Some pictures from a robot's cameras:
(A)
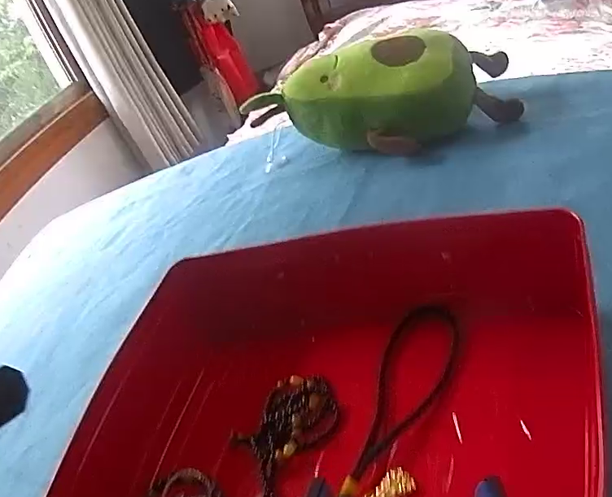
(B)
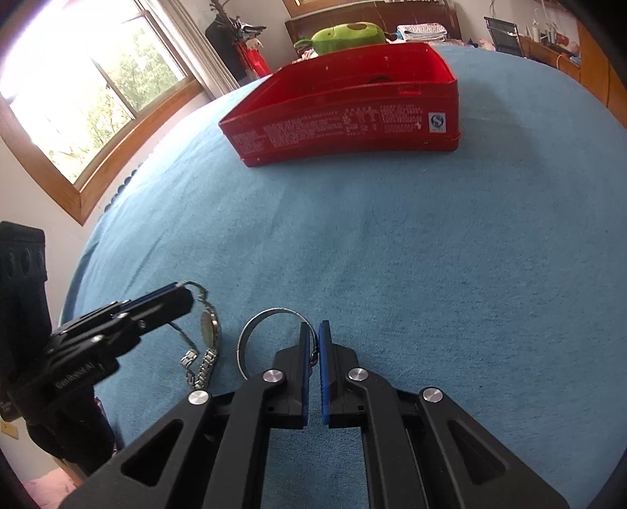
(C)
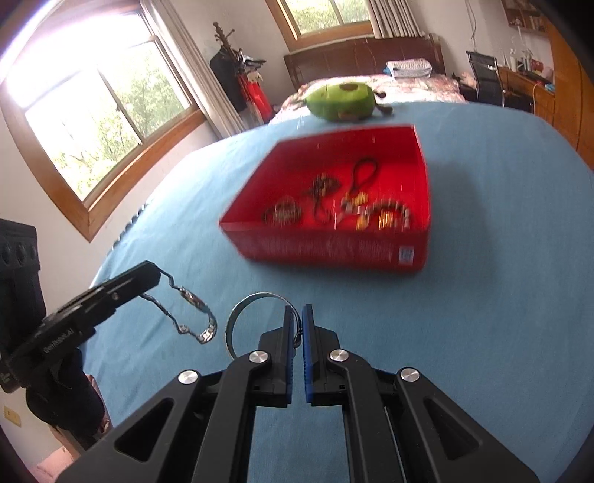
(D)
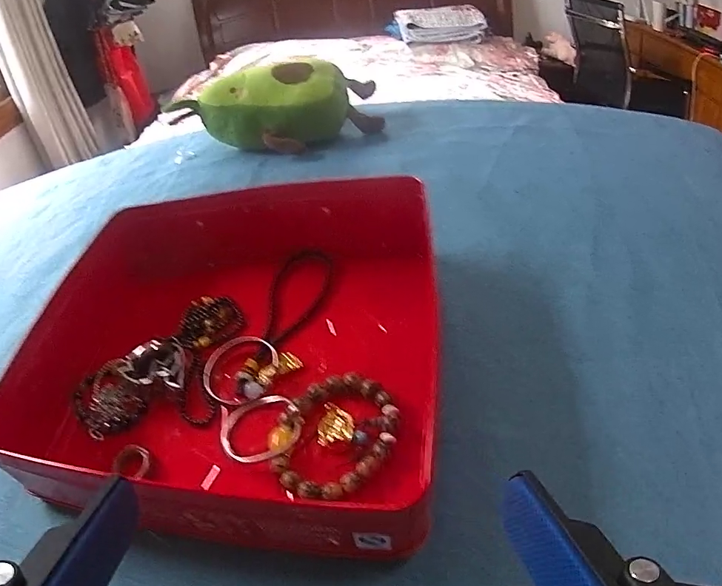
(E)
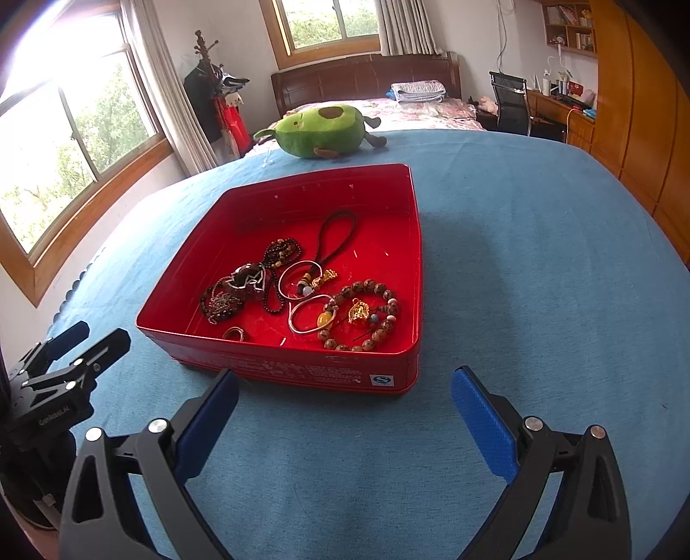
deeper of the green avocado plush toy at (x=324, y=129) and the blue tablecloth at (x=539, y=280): The green avocado plush toy.
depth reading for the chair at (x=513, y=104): 1318 millimeters.
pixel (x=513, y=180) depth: 327 millimeters.
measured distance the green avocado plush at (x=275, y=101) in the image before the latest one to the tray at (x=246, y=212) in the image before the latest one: 208 millimeters.
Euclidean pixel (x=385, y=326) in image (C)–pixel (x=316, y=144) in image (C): 321 millimeters.
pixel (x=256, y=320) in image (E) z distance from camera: 250 millimeters.
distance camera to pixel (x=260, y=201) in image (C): 358 millimeters.
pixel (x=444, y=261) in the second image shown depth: 133 millimeters.
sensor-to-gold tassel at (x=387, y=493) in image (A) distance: 201 millimeters.
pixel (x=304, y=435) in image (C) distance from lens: 158 millimeters.
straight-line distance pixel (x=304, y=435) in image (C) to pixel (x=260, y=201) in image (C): 324 millimeters.
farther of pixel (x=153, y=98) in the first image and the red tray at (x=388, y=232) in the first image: Pixel (x=153, y=98) in the first image.
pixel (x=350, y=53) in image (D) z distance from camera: 1993 millimeters.
